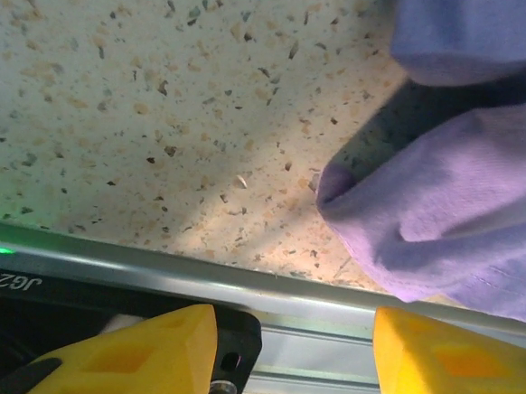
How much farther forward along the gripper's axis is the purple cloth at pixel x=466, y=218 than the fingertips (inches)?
1.0 in.
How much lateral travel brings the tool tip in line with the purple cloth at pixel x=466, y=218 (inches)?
Right by 2.0 in.
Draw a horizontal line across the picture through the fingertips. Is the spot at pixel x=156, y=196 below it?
No.
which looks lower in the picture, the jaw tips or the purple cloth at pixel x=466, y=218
The jaw tips.
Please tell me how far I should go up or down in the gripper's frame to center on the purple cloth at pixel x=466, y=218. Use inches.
Up by 0.7 in.
